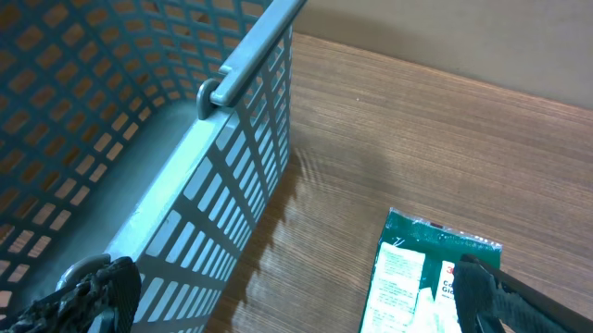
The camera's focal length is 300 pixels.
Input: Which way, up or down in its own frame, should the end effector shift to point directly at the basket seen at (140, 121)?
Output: down
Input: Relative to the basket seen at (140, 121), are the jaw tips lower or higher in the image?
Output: lower
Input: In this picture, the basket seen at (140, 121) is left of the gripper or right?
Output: left
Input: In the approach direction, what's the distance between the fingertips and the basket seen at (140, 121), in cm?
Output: 36.7 centimetres
